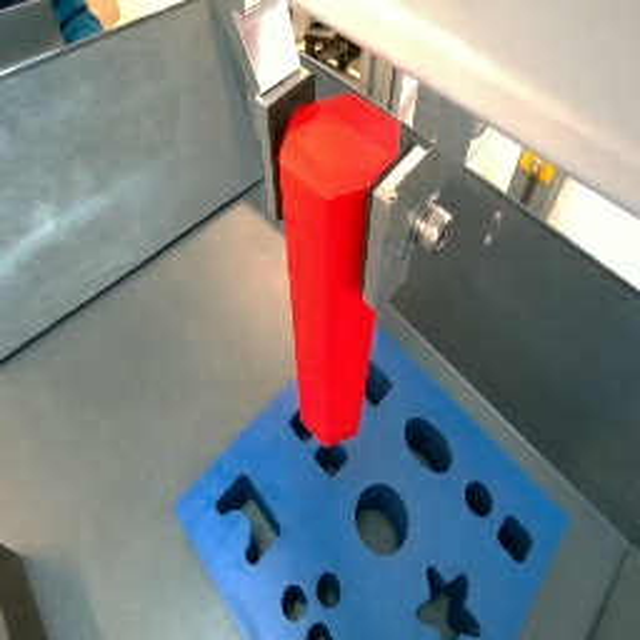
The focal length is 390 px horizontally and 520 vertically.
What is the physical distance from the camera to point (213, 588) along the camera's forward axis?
1.079 ft

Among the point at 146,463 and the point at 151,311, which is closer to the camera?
the point at 146,463

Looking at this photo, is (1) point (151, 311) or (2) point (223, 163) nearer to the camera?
(1) point (151, 311)

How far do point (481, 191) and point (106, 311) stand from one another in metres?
0.422

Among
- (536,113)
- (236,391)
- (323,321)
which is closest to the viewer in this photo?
(536,113)

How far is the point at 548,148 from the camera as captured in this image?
0.069 metres

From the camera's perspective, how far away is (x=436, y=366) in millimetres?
438

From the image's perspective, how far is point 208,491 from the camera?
319mm

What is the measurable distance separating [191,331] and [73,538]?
19.0 cm

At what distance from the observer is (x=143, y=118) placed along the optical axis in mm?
493

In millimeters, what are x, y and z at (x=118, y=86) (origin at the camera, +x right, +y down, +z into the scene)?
(-238, -215, 474)

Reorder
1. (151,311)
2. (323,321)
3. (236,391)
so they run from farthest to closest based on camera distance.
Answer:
1. (151,311)
2. (236,391)
3. (323,321)

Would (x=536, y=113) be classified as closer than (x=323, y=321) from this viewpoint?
Yes

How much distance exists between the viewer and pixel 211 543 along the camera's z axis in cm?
30.0

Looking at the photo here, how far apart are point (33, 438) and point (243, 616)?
26.7 cm

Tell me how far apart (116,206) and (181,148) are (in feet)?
0.336

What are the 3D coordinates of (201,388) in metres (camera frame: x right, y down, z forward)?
(-0.120, 0.056, 0.420)

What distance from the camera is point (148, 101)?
49.4 cm

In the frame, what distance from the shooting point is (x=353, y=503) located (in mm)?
315

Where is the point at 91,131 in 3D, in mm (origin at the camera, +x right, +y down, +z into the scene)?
(-265, -169, 463)

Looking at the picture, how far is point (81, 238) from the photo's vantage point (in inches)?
18.33

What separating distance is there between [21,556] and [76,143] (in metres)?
0.333

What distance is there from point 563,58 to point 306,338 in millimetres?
116
